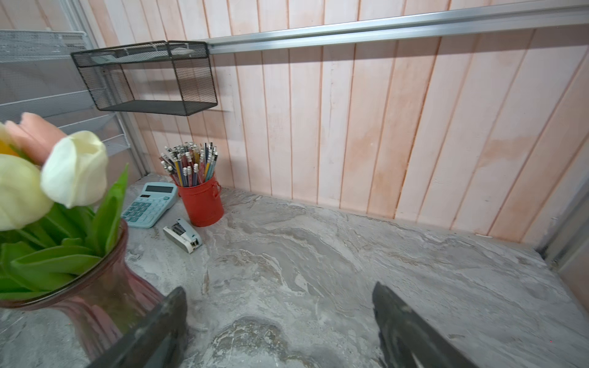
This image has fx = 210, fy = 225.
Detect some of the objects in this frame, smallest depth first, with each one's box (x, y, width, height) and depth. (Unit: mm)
- white tulip: [41, 131, 67, 77], 128 mm
- pink glass vase: [0, 219, 164, 142], 205 mm
- white stapler: [163, 219, 39, 35], 493 mm
- white wire shelf: [0, 90, 94, 31], 545 mm
- light blue calculator: [121, 182, 57, 46], 626 mm

